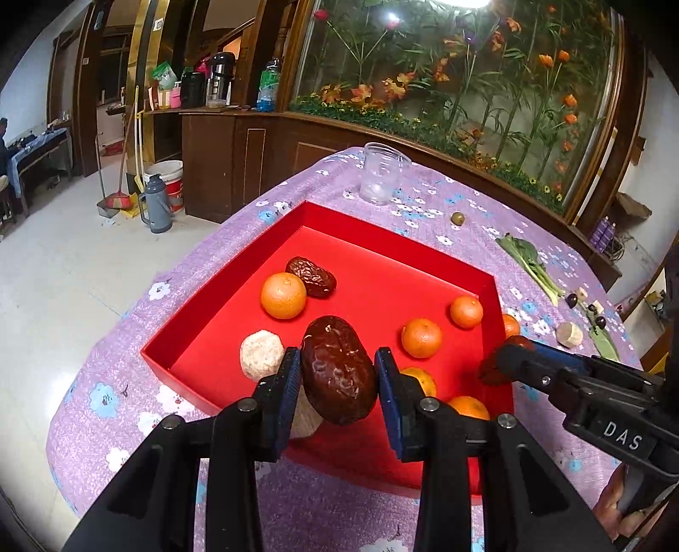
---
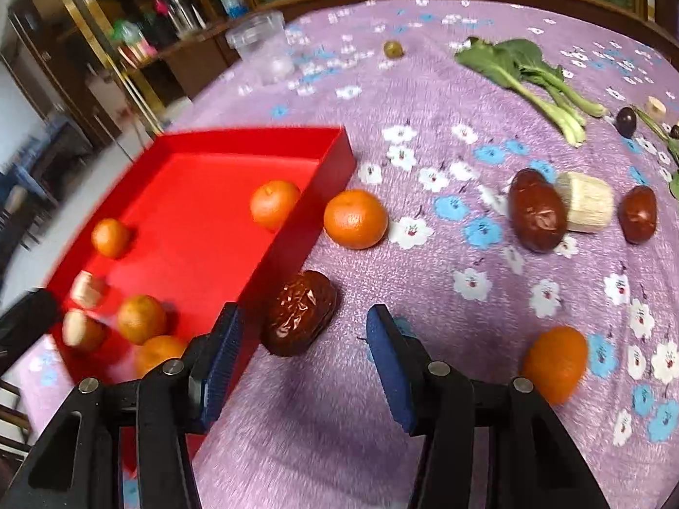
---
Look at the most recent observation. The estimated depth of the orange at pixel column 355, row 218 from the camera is 14.8 cm.
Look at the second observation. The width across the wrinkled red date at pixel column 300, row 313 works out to 2.7 cm.
